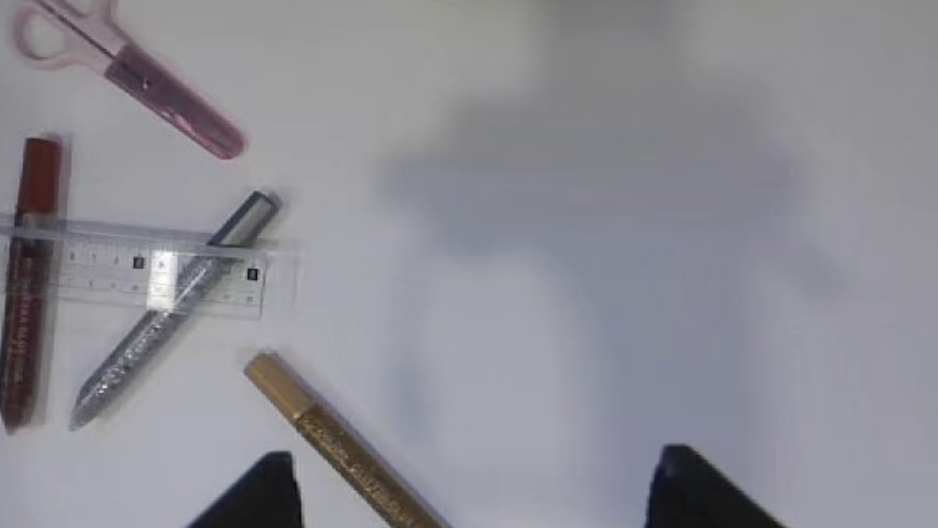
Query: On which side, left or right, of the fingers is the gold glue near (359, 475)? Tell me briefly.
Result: From what I can see, left.
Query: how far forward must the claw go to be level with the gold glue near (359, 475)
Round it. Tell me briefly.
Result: Around 7 inches forward.
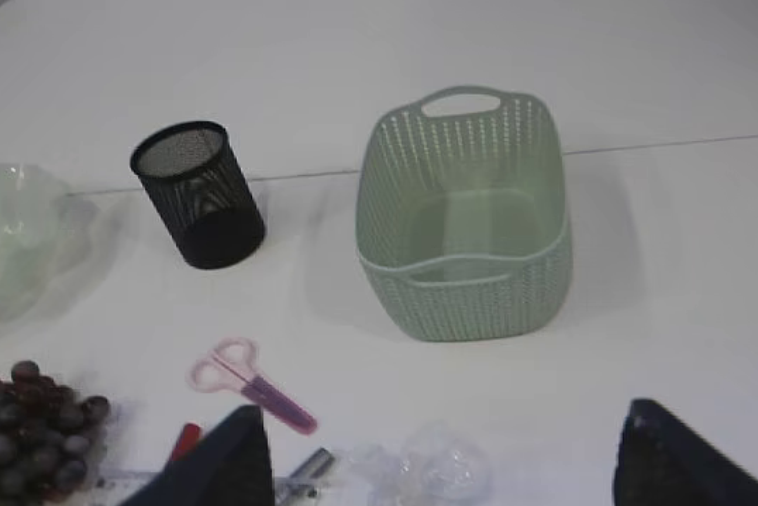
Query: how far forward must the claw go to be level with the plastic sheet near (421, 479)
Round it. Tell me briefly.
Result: Around 10 inches forward.
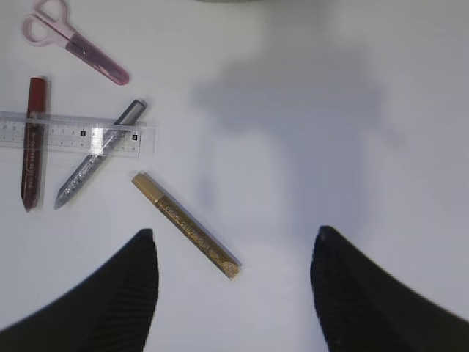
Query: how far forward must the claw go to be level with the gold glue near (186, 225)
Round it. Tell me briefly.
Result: Around 7 inches forward.
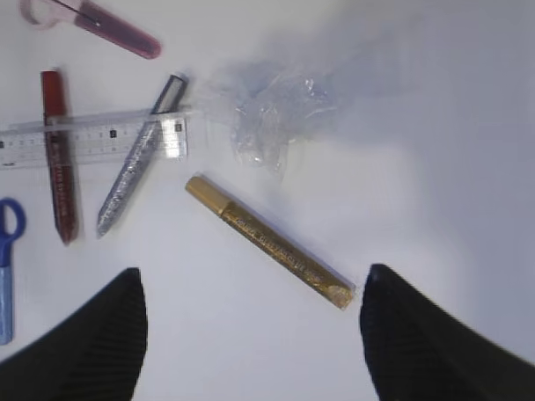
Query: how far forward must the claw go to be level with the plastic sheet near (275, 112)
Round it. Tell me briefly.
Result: Around 7 inches forward.
